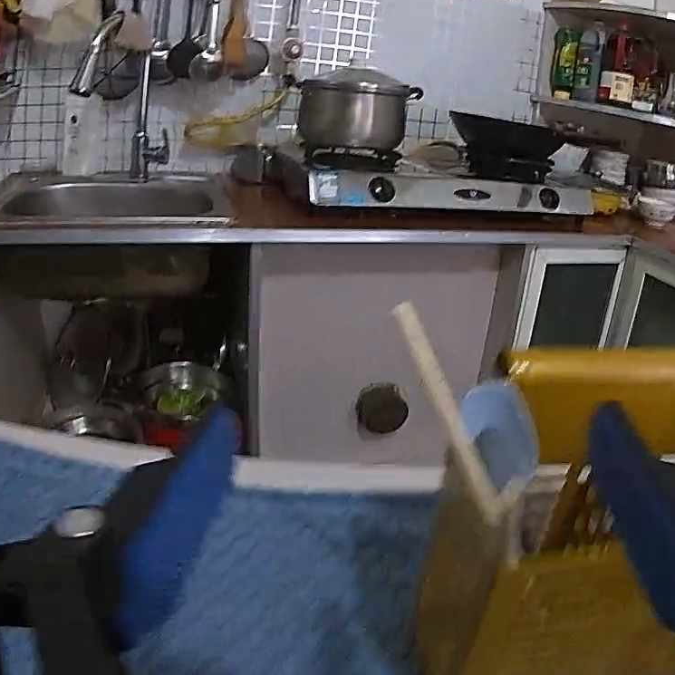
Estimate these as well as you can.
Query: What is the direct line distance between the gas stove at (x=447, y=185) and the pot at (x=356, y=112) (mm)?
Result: Roughly 242 millimetres in a straight line.
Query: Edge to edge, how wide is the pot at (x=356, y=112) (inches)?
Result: Close to 9.2 inches.
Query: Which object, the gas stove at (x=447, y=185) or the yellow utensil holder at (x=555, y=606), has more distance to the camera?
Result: I think the gas stove.
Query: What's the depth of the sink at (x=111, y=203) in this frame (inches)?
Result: I'd say 40.3 inches.
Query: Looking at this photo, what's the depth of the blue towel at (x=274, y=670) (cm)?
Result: I'd estimate 21.4 centimetres.
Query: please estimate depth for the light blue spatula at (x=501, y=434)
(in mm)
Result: It's 214 millimetres away.
